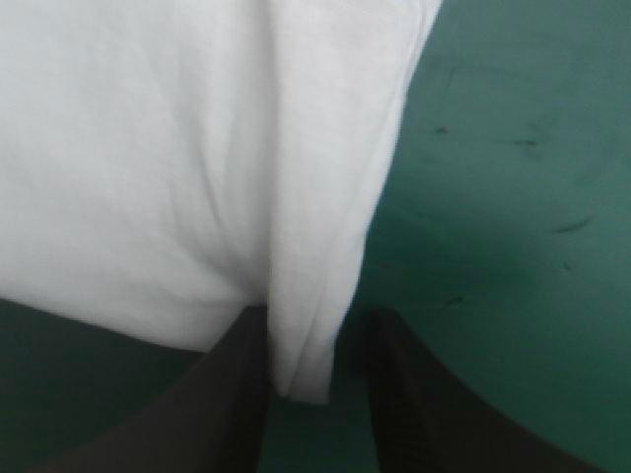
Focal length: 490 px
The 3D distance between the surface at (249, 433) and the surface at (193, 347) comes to 0.030 m.
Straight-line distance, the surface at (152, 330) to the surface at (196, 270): 0.021 m.
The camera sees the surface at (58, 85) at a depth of 0.100 m.
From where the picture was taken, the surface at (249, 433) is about 0.095 m away.
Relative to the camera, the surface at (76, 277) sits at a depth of 0.114 m.
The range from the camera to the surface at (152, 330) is 0.117 m.
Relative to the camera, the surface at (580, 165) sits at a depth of 0.103 m.
